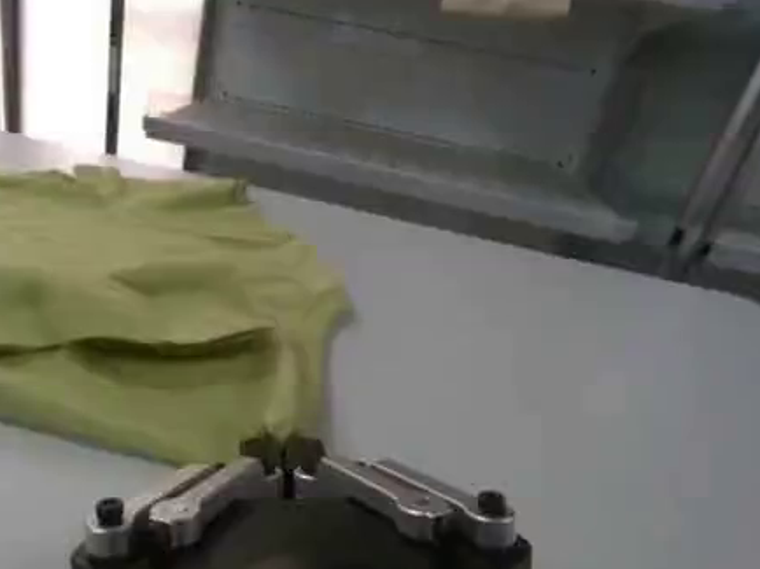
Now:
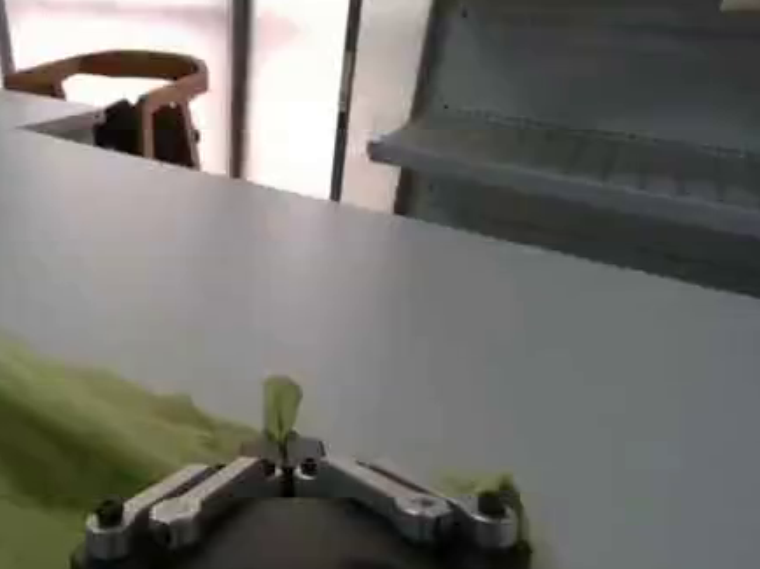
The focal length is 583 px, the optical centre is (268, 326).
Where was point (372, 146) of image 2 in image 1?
[149, 122]
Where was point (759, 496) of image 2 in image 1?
[478, 383]
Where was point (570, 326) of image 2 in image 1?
[317, 254]
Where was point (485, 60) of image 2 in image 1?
[261, 50]
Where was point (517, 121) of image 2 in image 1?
[292, 111]
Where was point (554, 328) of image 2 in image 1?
[302, 255]
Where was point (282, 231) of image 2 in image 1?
[15, 169]
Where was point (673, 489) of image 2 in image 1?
[403, 383]
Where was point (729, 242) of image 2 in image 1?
[470, 226]
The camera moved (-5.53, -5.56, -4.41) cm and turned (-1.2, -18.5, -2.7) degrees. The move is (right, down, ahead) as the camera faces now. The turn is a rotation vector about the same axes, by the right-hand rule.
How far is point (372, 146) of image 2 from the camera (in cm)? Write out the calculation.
In image 1: (149, 122)
Lens distortion: small
Corrected for the turn = (149, 122) rotated by (1.2, 18.5, 2.7) degrees = (349, 109)
Shift in y = 109 - 146 = -37 px
Pixels from centre = 109 - 326 = -217 px
Depth = (focal length * move down - pixels from centre * move ahead) / shift = (583 * (-5.56) - (-217) * (-4.41)) / (-37) = (-3241.48 - 956.97) / (-37) = -4198.45 / (-37) = 113.5 cm
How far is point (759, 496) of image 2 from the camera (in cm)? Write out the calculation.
In image 1: (478, 383)
Lens distortion: small
Corrected for the turn = (478, 383) rotated by (1.2, 18.5, 2.7) degrees = (724, 397)
Shift in y = 397 - 496 = -99 px
Pixels from centre = 397 - 326 = 71 px
Depth = (focal length * move down - pixels from centre * move ahead) / shift = (583 * (-5.56) - 71 * (-4.41)) / (-99) = (-3241.48 - (-313.11)) / (-99) = -2928.37 / (-99) = 29.6 cm
